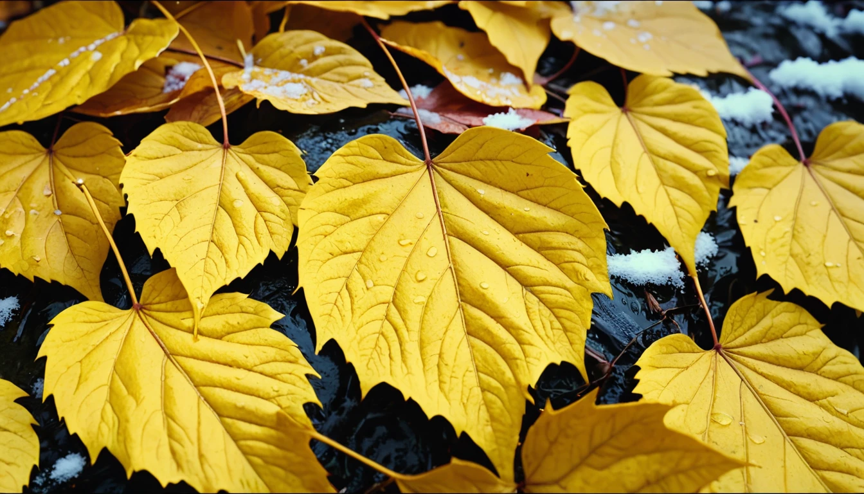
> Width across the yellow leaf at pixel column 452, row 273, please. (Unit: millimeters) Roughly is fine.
My estimate is 77 millimetres.
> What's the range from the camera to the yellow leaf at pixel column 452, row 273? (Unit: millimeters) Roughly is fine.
Estimated at 169 millimetres.
